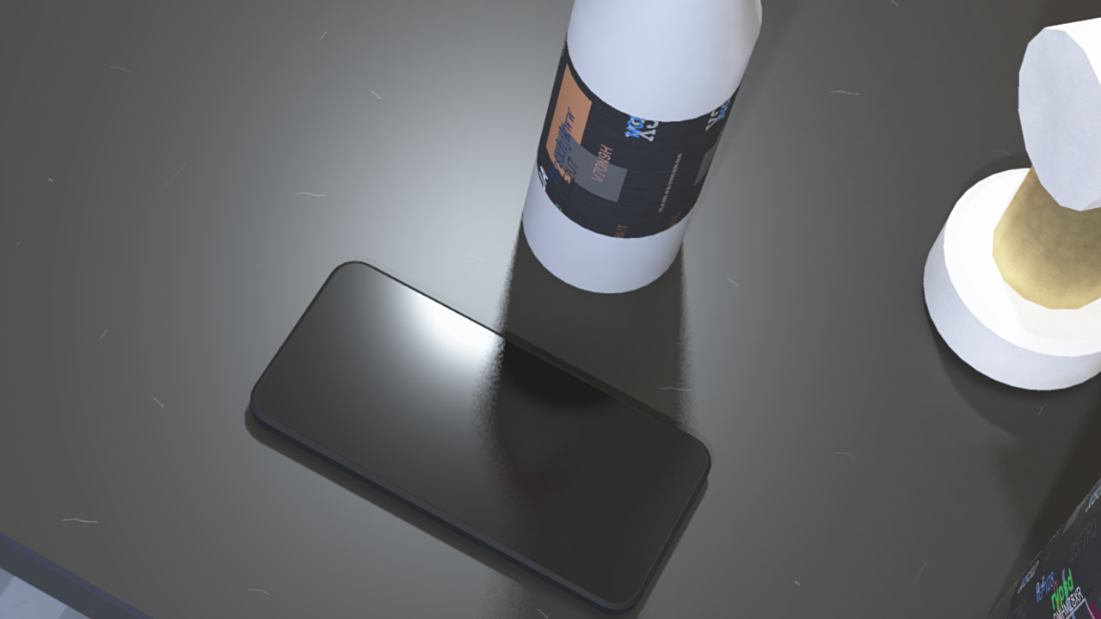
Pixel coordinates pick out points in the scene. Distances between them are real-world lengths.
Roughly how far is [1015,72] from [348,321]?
11.51 inches

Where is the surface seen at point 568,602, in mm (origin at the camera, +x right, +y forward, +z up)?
(6, 801, -99)

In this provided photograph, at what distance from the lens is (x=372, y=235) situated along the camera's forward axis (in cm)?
85.9

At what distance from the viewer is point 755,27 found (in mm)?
749

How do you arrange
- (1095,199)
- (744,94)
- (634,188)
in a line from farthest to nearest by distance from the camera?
(744,94), (634,188), (1095,199)

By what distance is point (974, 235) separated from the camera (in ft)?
2.798

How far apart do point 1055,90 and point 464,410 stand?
0.749 ft

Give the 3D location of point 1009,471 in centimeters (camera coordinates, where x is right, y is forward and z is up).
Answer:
(16.5, 84.8, -5.8)

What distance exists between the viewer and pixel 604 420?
2.711 feet

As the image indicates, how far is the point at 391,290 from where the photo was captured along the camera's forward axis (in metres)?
0.839

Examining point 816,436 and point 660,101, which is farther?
point 816,436

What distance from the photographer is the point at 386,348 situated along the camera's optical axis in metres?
0.828

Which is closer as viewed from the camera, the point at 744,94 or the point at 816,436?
the point at 816,436

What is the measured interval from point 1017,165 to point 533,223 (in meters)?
0.198

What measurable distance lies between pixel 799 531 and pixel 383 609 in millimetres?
149

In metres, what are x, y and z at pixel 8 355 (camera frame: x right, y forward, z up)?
(-0.188, 0.816, -0.016)

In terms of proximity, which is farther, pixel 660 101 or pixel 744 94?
pixel 744 94

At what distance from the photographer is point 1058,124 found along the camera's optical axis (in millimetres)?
762

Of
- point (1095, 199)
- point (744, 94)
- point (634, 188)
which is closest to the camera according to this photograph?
point (1095, 199)

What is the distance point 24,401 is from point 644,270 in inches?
8.79

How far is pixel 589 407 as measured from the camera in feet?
2.717

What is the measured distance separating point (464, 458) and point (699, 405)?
0.091 meters

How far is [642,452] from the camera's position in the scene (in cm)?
82.2
